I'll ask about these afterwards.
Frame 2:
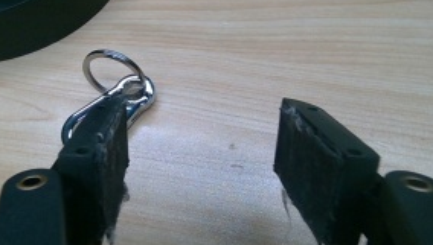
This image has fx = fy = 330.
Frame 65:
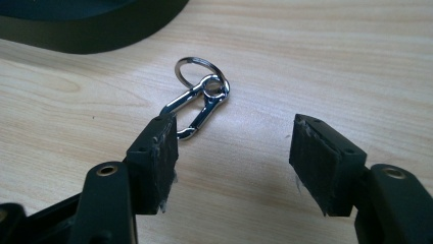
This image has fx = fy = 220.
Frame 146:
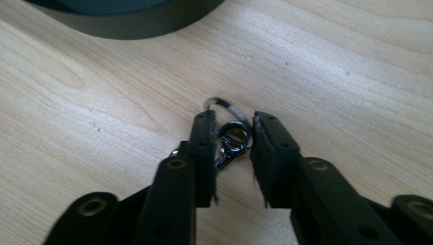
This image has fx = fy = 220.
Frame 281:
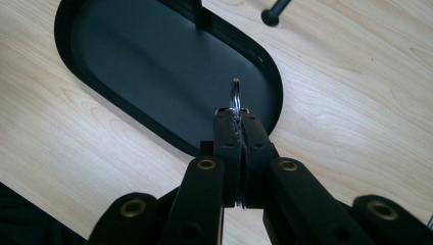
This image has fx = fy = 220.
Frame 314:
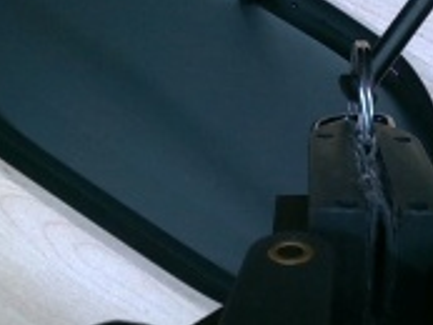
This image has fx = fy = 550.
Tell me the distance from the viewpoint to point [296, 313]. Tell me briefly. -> Looks like 6.2 cm.
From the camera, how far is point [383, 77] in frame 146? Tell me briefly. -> Roughly 11.6 cm.
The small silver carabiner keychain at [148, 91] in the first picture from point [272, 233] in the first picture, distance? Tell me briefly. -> Around 7.9 cm.
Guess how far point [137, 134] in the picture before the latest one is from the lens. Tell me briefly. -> 28.7 cm, roughly.
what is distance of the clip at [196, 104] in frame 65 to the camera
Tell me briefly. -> Depth: 13.6 cm.
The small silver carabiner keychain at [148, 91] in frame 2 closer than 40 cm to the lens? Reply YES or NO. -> YES
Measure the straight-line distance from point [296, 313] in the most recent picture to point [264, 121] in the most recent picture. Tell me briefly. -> They're about 24.4 cm apart.
